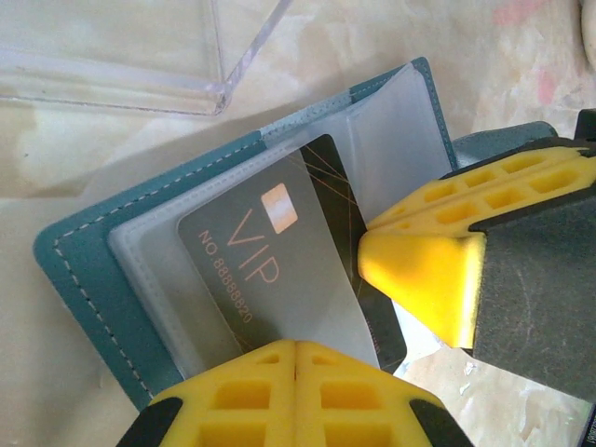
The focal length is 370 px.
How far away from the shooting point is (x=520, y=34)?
0.252 meters

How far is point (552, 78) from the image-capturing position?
0.970ft

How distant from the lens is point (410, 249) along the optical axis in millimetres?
96

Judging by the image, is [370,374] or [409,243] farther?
[409,243]

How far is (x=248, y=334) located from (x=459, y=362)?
5.17 inches

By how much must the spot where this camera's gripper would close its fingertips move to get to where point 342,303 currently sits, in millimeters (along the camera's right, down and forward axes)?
(14, -12, 13)

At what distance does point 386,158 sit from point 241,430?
101mm

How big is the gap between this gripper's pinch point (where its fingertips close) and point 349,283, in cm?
2.8

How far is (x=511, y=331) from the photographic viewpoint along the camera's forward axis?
0.088 metres

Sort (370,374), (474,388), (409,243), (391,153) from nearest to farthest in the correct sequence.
(370,374) < (409,243) < (391,153) < (474,388)

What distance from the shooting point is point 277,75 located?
0.112 m

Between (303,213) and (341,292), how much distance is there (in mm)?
26

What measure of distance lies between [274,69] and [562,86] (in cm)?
32.1

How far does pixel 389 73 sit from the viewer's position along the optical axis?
143 millimetres

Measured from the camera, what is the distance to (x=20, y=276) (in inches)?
2.74

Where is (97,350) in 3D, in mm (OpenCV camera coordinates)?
(-40, 25, 74)

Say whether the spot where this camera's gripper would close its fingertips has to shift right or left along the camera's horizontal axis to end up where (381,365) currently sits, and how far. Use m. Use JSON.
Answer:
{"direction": "right", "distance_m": 0.027}

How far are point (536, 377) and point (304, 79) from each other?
107 mm

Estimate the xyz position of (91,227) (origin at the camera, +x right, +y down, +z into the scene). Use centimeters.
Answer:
(-4.1, 0.0, 7.5)

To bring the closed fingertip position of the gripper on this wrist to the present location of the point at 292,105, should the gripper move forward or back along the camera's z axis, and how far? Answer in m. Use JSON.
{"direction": "forward", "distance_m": 0.022}

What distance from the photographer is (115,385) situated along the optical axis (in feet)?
0.260

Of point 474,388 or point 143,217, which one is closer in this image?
point 143,217

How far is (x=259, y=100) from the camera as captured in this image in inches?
4.23

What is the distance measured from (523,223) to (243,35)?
8.8 cm

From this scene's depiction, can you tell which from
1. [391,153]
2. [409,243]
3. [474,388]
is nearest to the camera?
[409,243]

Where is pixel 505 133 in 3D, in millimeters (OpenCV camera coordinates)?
(94, -41, 160)
